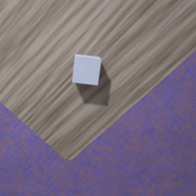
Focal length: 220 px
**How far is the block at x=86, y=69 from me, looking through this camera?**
Maybe 24cm.

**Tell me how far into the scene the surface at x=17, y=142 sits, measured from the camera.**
Looks like 29cm.

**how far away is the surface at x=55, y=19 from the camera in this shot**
Close to 25cm.

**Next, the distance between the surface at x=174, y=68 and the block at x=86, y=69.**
Just about 11cm.

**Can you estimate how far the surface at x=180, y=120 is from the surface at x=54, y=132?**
Looks like 16cm.

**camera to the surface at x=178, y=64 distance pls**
Depth: 28cm.

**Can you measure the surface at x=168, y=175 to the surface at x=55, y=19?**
I'd say 25cm.

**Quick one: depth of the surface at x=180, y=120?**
30cm or so.

